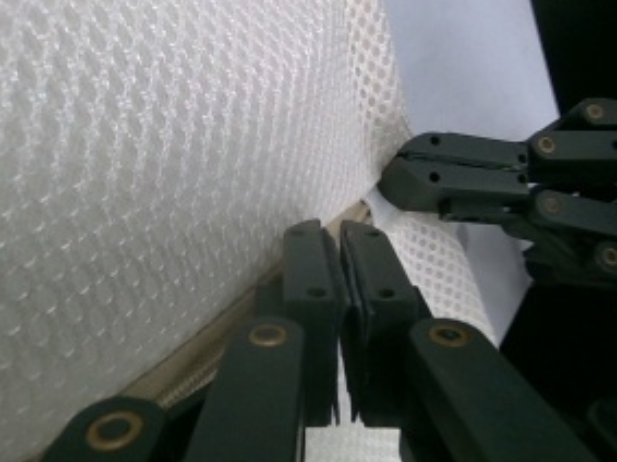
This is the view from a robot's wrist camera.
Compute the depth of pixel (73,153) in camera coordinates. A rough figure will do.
69 mm.
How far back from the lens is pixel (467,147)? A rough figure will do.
144 mm.
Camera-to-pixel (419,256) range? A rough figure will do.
159 mm.
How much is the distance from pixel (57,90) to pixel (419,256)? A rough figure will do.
121 mm.
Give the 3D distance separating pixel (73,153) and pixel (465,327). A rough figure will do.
64 mm.
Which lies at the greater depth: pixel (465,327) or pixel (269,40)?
Pixel (269,40).
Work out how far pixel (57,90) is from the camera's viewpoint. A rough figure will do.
67 mm.
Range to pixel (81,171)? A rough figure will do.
70 mm.
